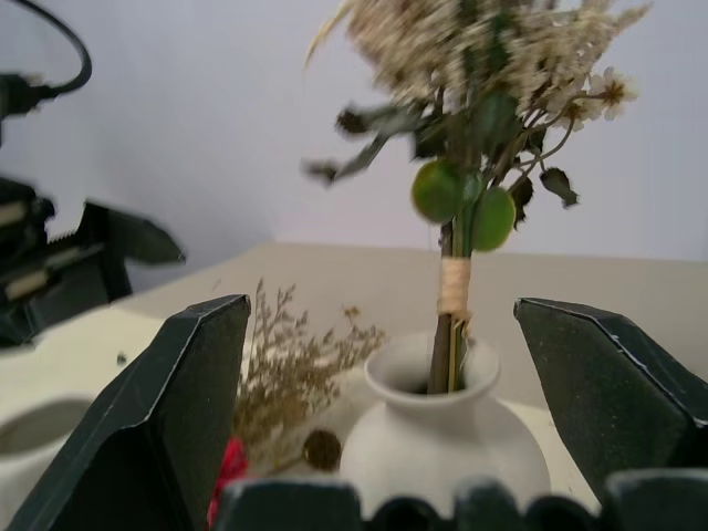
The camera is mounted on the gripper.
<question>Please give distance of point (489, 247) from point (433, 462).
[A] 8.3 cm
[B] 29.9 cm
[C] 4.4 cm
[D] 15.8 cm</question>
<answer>[A]</answer>
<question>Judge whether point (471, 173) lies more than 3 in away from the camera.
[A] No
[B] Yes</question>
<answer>[B]</answer>
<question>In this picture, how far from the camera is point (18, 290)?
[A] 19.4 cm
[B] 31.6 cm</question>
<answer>[A]</answer>
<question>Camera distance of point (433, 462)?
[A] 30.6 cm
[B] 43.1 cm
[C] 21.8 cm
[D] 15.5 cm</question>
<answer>[D]</answer>
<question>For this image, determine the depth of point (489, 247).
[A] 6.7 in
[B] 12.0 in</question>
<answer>[A]</answer>
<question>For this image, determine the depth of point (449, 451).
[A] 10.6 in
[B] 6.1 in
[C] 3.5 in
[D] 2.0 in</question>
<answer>[B]</answer>
